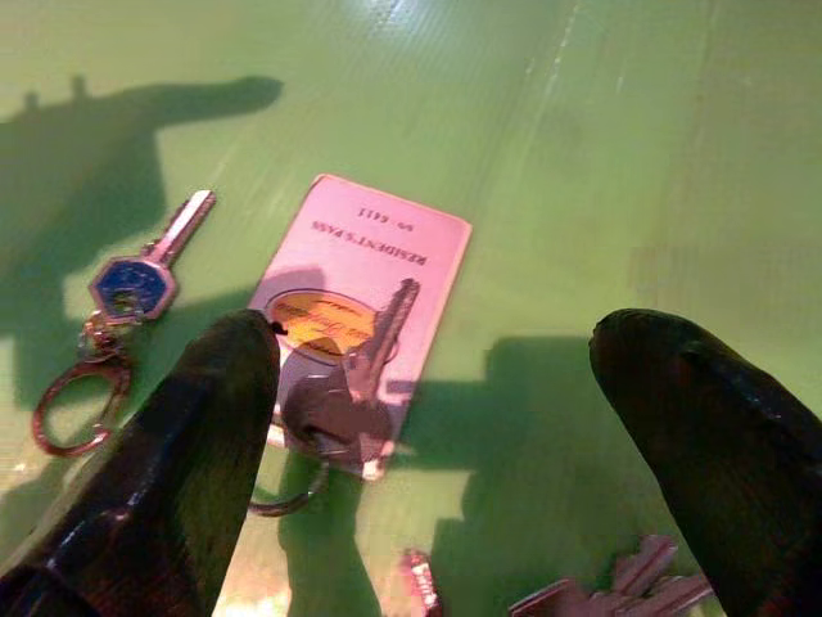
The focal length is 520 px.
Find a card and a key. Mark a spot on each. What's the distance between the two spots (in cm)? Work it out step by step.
Card: at (357, 241), depth ≈ 15.1 cm
Key: at (132, 289), depth ≈ 13.8 cm
Gap in the image plane ≈ 6.1 cm
Depth gap = 15.1 − 13.8 = 1.3 cm
Distance = √(gap in the image plane² + depth gap²) = √(6.1² + 1.3²) = 6.2 cm
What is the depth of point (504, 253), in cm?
15.1
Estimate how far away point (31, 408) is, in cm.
12.7
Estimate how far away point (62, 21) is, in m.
0.197
